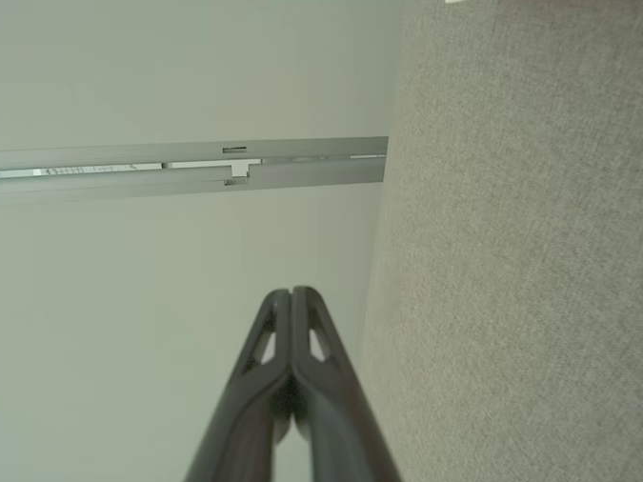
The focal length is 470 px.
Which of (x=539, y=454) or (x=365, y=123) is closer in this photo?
(x=539, y=454)

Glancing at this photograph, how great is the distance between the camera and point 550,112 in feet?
0.646

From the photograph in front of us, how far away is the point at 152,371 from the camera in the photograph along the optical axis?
0.819 m

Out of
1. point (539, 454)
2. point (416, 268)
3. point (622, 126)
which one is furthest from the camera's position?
point (416, 268)

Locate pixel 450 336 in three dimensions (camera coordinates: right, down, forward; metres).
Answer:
(0.076, 0.058, 0.282)

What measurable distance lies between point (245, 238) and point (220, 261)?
0.056 m

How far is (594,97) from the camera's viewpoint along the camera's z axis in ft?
0.575

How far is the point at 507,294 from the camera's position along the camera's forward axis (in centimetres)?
22.6

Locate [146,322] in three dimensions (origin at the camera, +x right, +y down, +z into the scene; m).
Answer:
(-0.296, 0.141, 0.765)

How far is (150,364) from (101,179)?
0.359 meters

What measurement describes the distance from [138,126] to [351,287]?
0.429 metres

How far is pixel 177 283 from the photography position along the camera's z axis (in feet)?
2.427

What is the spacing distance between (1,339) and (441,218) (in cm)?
76.6

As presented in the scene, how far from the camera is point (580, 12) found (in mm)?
181

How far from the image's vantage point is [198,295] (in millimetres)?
761

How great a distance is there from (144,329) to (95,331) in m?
0.081

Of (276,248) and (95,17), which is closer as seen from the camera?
(95,17)

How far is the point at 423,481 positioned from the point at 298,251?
0.463m

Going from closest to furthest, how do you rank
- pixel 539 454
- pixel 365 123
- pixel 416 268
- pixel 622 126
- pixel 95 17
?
pixel 622 126 < pixel 539 454 < pixel 416 268 < pixel 95 17 < pixel 365 123

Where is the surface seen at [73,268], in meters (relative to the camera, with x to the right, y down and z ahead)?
(-0.383, 0.043, 0.691)

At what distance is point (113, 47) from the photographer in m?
0.564

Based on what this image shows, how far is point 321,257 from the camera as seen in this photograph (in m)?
0.775

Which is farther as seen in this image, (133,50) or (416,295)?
(133,50)
